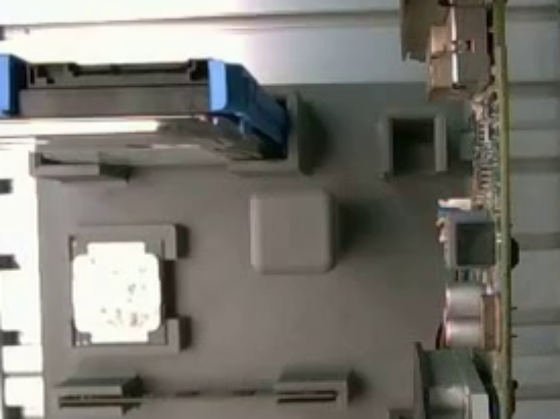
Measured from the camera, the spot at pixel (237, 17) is 43 cm away.
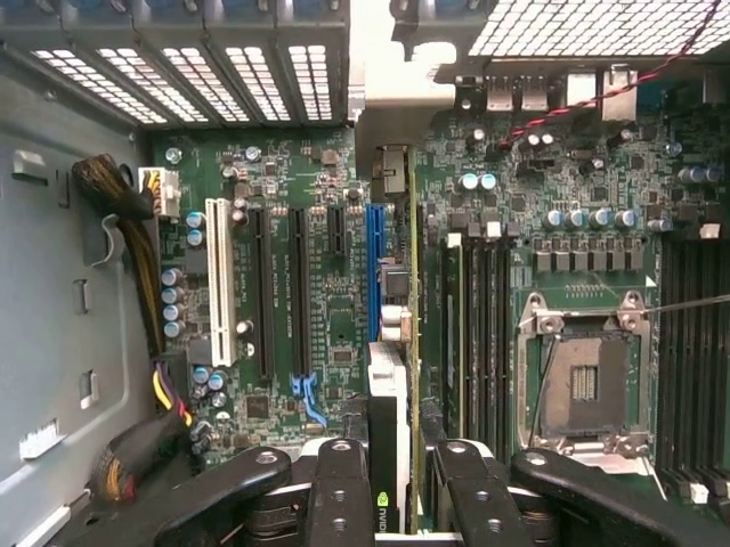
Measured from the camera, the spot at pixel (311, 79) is 17 cm away.
